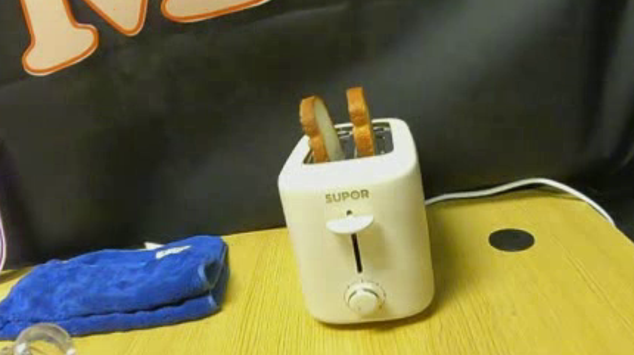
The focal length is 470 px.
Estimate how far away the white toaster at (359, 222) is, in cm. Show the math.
Actual span ≈ 12.2 cm
Edge pixels: (289, 233), (425, 213)
Apparent span = √((425 - 289)² + (233 - 213)²) = 137 px
Depth = focal length × actual span / apparent span = 470 × 12.2 / 137 = 41.9 cm
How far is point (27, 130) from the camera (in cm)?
63.3
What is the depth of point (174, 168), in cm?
68.8
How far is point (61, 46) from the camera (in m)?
0.550
